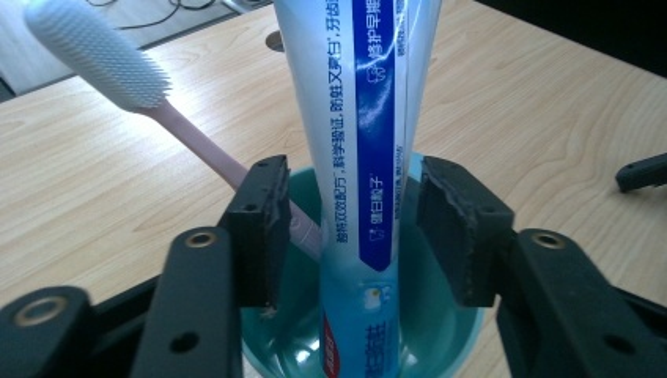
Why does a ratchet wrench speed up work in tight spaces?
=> It turns the fastener in one direction and swings back freely, so it needn't be lifted off and refitted.
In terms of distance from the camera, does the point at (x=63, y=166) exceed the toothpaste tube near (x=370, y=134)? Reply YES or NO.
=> YES
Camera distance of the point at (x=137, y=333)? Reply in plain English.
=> Somewhere near 6.6 cm.
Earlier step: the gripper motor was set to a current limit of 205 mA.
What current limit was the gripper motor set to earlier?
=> 205 mA
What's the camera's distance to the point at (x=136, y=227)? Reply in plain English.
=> 23.3 cm.
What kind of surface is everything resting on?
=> A light wood-grain tabletop
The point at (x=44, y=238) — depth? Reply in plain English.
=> I'd estimate 22.7 cm.
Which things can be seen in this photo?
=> A toothbrush, a tube with Chinese writing, a teal cup, black gripper jaws and a wood-grain tabletop are in view.
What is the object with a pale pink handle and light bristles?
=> A toothbrush
